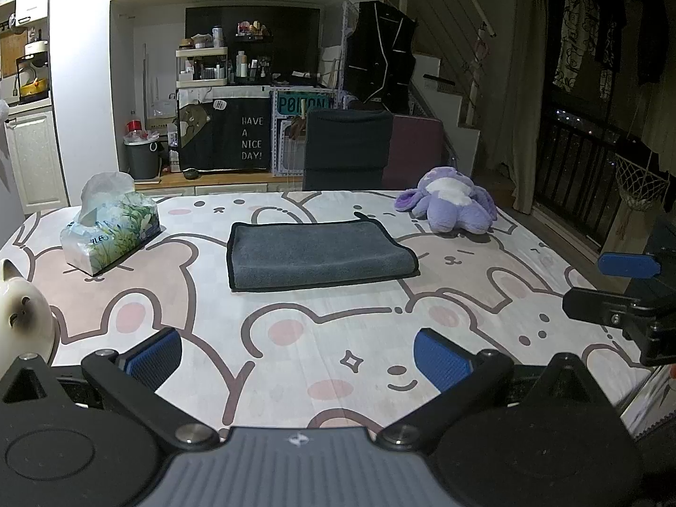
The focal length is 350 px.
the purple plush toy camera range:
27 inches.
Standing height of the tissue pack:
5 inches.
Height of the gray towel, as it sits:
1 inch.
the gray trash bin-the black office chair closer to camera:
The black office chair.
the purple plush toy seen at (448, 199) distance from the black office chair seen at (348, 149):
32 inches.
